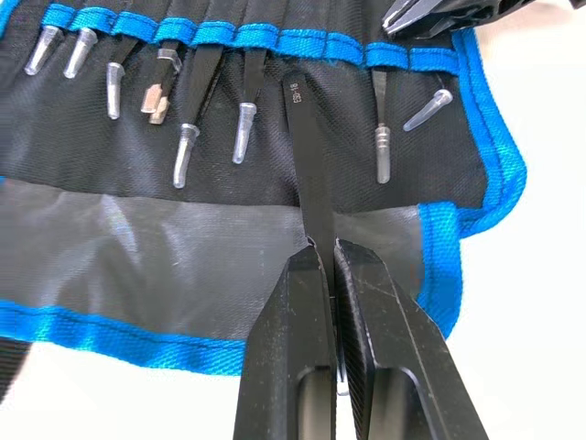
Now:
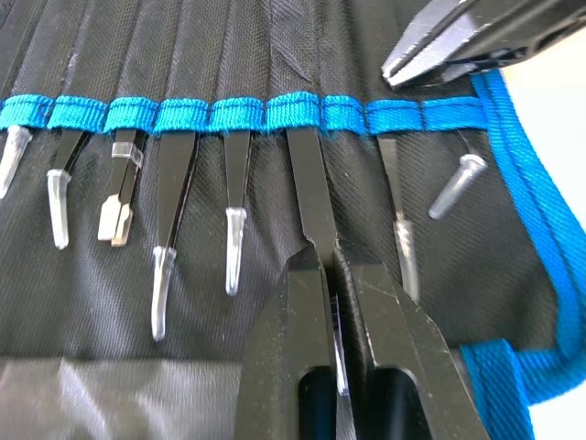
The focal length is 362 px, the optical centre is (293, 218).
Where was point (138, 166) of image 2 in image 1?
[177, 70]
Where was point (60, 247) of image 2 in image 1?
[112, 119]
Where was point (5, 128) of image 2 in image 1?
[78, 29]
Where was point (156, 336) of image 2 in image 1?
[177, 186]
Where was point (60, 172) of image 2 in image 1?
[118, 66]
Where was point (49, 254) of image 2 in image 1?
[103, 122]
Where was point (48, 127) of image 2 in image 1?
[112, 33]
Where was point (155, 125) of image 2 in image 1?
[193, 40]
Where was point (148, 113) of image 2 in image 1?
[189, 31]
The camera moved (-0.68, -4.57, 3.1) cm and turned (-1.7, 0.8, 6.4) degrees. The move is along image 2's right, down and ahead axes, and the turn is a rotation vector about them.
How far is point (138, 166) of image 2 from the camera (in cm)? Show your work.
Same point in image 1: (177, 70)
Lens distortion: small
With the camera's turn undone = (177, 70) rotated by (1.7, -0.8, -6.4) degrees = (153, 71)
Shift in y = 71 - 166 = -95 px
Pixels from centre = 71 - 218 = -147 px
Depth = (focal length · move down - pixels from centre · move ahead) / shift = (362 · (-4.57) - (-147) · 3.1) / (-95) = (-1654.34 - (-455.7)) / (-95) = -1198.64 / (-95) = 12.6 cm
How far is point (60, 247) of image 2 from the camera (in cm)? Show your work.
Same point in image 1: (112, 119)
Lens distortion: small
With the camera's turn undone = (112, 119) rotated by (1.7, -0.8, -6.4) degrees = (94, 128)
Shift in y = 128 - 247 = -119 px
Pixels from centre = 128 - 218 = -90 px
Depth = (focal length · move down - pixels from centre · move ahead) / shift = (362 · (-4.57) - (-90) · 3.1) / (-119) = (-1654.34 - (-279)) / (-119) = -1375.34 / (-119) = 11.6 cm
